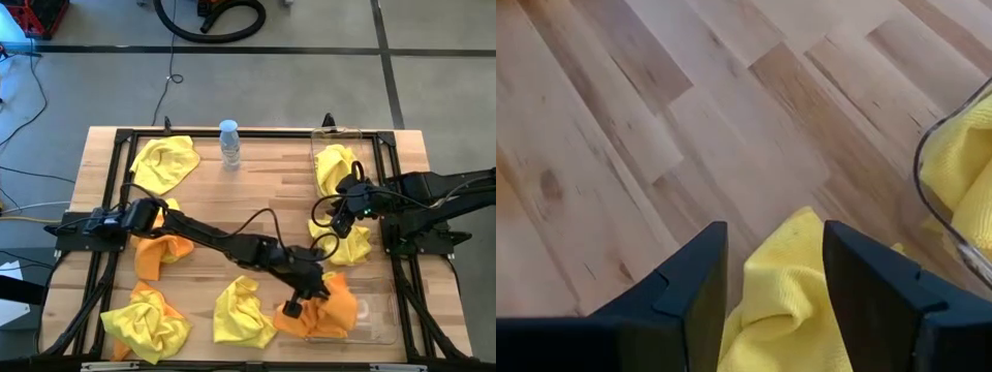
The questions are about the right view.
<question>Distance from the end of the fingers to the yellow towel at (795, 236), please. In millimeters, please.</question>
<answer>roughly 167 millimeters</answer>
